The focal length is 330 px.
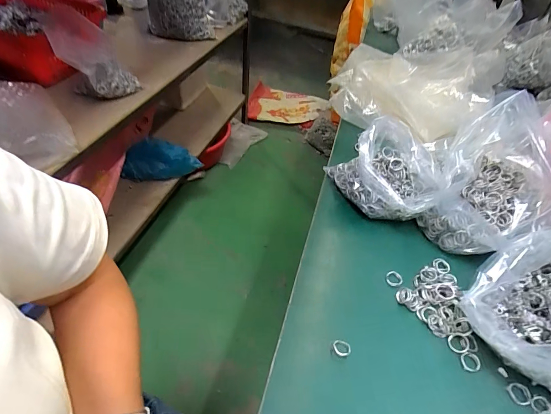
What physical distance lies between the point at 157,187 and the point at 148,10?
0.64m

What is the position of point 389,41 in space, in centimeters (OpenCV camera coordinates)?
(36.6, -52.9, 105.7)

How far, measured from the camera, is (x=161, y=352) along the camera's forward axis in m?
1.08

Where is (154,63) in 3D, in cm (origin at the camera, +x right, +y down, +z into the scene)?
(-40.4, -47.6, 109.8)

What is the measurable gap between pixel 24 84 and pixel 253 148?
990mm

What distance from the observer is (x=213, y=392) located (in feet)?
3.18

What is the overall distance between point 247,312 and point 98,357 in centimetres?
89.2

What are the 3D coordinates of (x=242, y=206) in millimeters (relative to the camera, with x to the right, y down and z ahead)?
(-147, -4, 1451)

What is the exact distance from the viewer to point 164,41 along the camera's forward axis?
1.10 meters

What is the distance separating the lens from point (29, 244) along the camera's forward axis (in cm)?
21.8

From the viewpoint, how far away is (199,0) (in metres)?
1.08

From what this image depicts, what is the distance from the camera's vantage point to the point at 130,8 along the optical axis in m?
1.24

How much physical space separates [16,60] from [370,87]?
0.89 metres

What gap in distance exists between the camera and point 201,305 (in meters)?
1.20

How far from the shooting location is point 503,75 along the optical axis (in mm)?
897

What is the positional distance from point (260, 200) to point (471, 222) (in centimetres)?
105.0

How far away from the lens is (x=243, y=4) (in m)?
1.15

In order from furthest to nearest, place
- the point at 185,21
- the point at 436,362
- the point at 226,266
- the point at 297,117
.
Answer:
the point at 297,117, the point at 226,266, the point at 185,21, the point at 436,362

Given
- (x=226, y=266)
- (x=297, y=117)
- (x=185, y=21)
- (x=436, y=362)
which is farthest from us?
(x=297, y=117)

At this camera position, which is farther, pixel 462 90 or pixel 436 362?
pixel 462 90

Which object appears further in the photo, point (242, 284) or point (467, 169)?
point (242, 284)

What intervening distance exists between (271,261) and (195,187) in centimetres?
53.3

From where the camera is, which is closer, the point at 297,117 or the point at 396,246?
the point at 396,246
